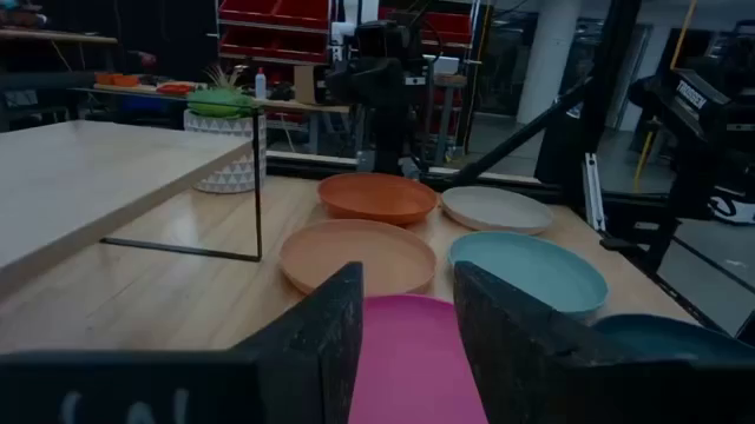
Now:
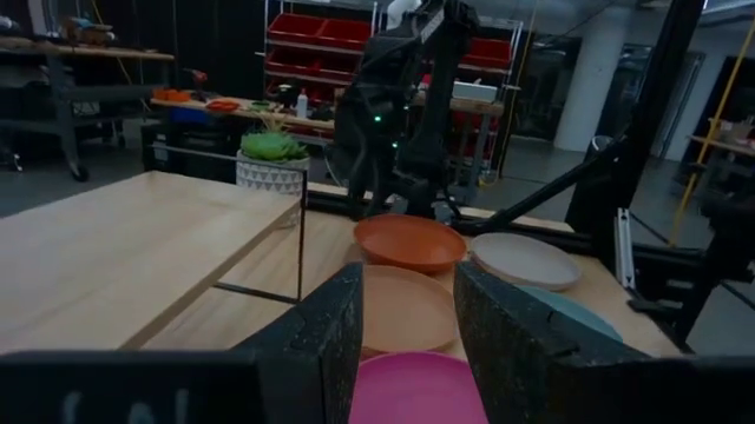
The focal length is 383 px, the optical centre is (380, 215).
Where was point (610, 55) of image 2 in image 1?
[566, 28]
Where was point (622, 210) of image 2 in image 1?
[589, 155]
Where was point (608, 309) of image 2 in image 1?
[583, 249]
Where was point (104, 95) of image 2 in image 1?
[39, 82]
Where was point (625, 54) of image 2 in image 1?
[580, 30]
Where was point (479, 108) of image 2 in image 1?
[442, 81]
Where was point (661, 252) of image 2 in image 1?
[627, 197]
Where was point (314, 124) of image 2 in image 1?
[274, 104]
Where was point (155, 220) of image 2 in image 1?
[77, 157]
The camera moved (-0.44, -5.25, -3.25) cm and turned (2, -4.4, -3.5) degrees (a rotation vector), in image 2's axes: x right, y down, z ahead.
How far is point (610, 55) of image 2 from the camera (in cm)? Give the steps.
Match in image 1: (566, 28)
Lens distortion: small
Without the rotation = (566, 28) rotated by (-2, 4.4, 3.5) degrees = (612, 50)
Shift in y = 50 - 55 = -5 px, too small to triangulate
Depth ≈ 439.4 cm
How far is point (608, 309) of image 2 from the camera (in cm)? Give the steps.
Match in image 1: (583, 249)
Lens distortion: small
Without the rotation = (583, 249) rotated by (-2, 4.4, 3.5) degrees = (620, 278)
Shift in y = 278 - 309 = -31 px
Pixels from centre = 278 - 215 = 63 px
Depth = (focal length · move down - pixels from centre · move ahead) / shift = (383 · (-5.25) - 63 · (-3.25)) / (-31) = (-2010.75 - (-204.75)) / (-31) = -1806 / (-31) = 58.3 cm
